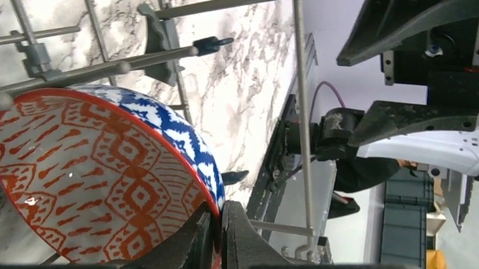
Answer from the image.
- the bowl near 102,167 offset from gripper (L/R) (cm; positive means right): -6.1
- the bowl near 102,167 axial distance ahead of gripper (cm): 2.5
